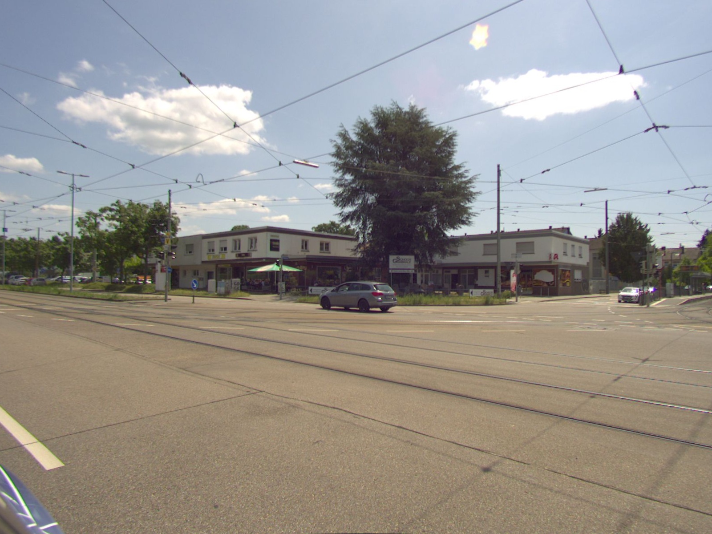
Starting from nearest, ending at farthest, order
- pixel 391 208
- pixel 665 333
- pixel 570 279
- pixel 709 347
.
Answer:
pixel 709 347
pixel 665 333
pixel 391 208
pixel 570 279

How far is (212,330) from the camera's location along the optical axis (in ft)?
39.3

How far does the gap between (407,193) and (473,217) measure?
743 centimetres

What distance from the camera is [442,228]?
45.2 meters

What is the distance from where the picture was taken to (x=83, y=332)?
10.9 meters

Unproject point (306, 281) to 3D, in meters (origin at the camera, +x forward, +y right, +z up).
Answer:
(47.66, -5.29, -1.51)

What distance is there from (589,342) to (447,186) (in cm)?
3151

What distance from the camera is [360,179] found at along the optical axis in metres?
41.9

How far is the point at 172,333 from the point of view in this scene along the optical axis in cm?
1098

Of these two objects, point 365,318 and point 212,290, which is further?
point 212,290

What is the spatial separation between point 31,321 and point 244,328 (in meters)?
6.45

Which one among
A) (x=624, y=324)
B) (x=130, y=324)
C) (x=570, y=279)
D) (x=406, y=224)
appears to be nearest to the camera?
(x=130, y=324)

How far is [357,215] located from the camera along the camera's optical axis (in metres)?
40.7

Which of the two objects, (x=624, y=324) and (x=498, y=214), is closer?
(x=624, y=324)

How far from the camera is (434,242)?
4480 cm

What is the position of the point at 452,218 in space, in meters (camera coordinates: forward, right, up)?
(40.08, 8.76, 4.29)

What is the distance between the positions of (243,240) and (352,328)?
4008 cm

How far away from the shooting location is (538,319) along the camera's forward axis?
1599 cm

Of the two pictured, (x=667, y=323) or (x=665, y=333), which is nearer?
(x=665, y=333)

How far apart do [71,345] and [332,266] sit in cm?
4572

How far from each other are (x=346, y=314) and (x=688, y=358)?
444 inches

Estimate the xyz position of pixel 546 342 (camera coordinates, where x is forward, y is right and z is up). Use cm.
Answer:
(1001, 434, -166)

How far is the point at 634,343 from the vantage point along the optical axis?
968cm
